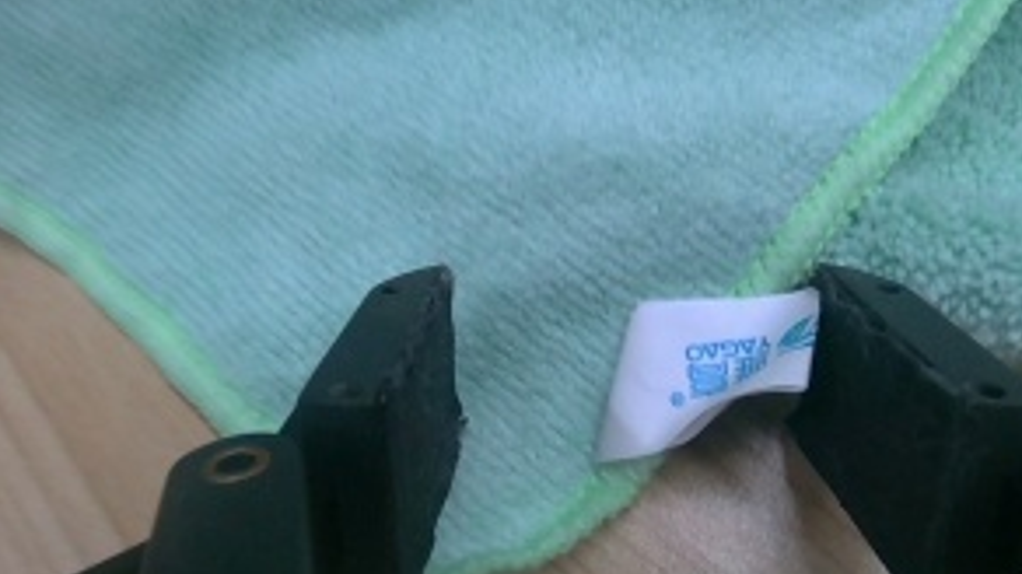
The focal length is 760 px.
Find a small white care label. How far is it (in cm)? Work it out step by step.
Pixel: (712, 351)
Opposite edges: (615, 382), (811, 368)
Size in the image = sqrt((811 - 615)**2 + (382 - 368)**2) = 196 px
Physical size ~ 2.4 cm
Distance from the camera = focal length * physical size / size in the image = 760 * 2.4 / 196 = 9.3 cm
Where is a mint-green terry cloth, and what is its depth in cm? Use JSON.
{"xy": [614, 82], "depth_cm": 12.2}
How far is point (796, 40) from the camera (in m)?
0.121
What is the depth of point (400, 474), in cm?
7.1
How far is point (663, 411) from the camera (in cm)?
9.6
